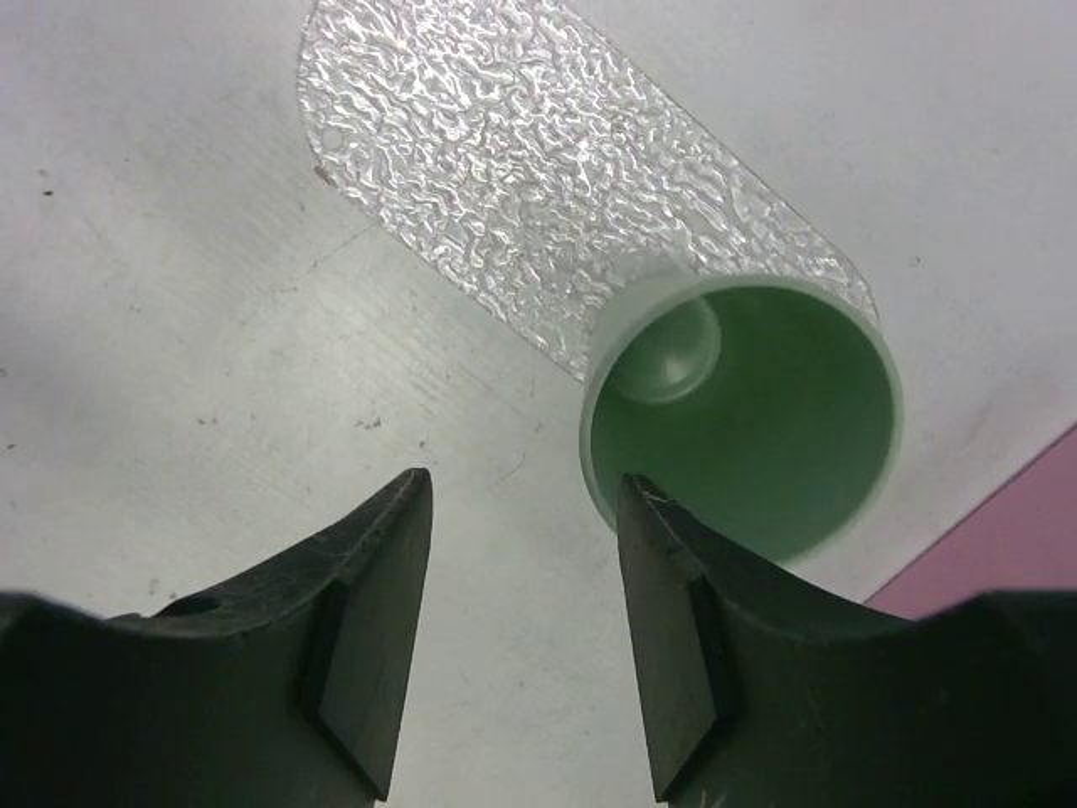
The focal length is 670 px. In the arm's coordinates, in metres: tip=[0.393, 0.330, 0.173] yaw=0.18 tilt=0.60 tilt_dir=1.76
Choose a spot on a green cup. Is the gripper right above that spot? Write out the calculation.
Green cup: pixel (746, 391)
Spot straight below the gripper: (529, 348)
Offset right in the picture: about 0.088 m
Offset up in the picture: about -0.008 m
Picture right, in the arm's axes = (cos(yaw), sin(yaw)) = (cos(0.18), sin(0.18)) = (0.984, 0.179)
Picture up, in the arm's axes = (-sin(yaw), cos(yaw)) = (-0.179, 0.984)
Move = offset right * picture right + offset up * picture up = 0.088 * (0.984, 0.179) + (-0.008) * (-0.179, 0.984) = (0.088, 0.008) m
Goal = tip + move = (0.393, 0.330) + (0.088, 0.008) = (0.481, 0.338) m
Length of the move = sqrt(0.088^2 + 0.008^2) = 0.088 m
Lined up (within 0.02 m)? 0.088 >= 0.02, so no
